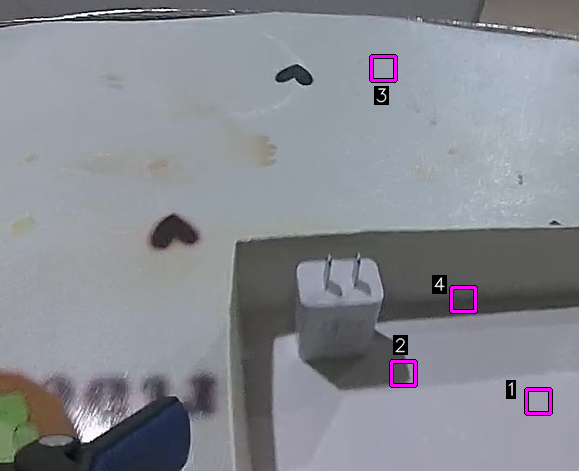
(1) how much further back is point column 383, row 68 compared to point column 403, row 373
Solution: 177 mm.
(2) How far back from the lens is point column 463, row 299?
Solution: 312 mm.
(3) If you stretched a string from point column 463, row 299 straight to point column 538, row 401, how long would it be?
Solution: 67 mm.
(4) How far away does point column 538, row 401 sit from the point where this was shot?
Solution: 276 mm.
